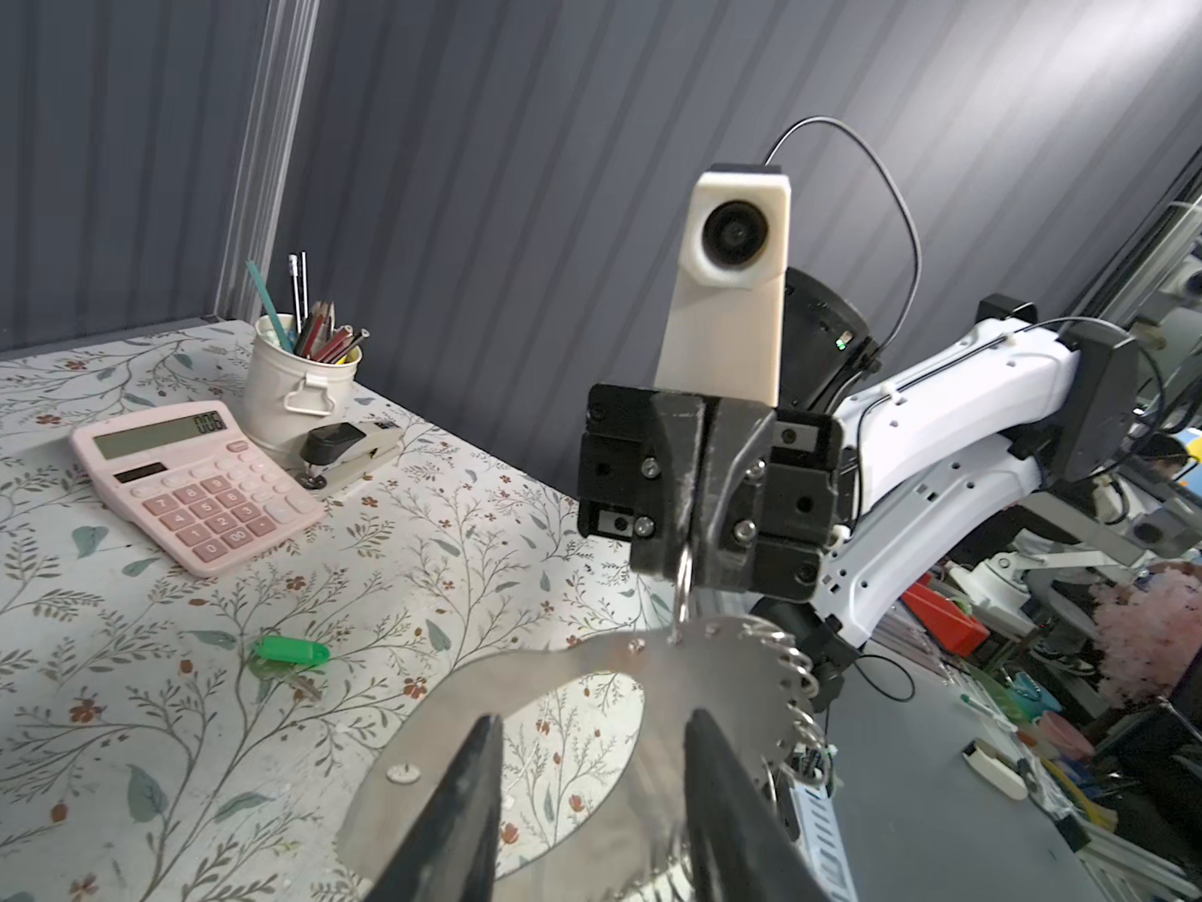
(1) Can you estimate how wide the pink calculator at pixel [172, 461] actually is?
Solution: About 14.8 cm, judging by the image.
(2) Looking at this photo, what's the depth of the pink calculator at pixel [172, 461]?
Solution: 41.2 cm, roughly.
